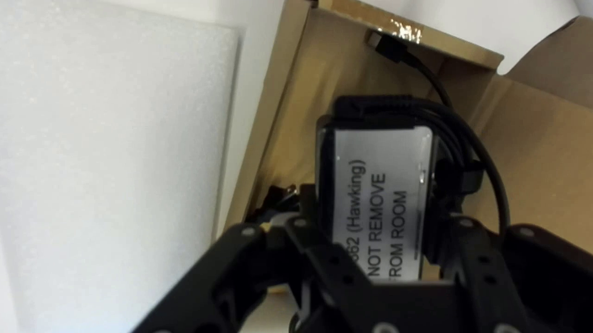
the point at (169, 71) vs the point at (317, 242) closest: point at (317, 242)
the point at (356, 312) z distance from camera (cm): 7.4
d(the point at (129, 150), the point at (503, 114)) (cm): 22.5
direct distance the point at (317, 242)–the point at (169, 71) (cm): 14.0
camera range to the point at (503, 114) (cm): 20.2
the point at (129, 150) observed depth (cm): 20.7
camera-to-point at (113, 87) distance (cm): 18.8
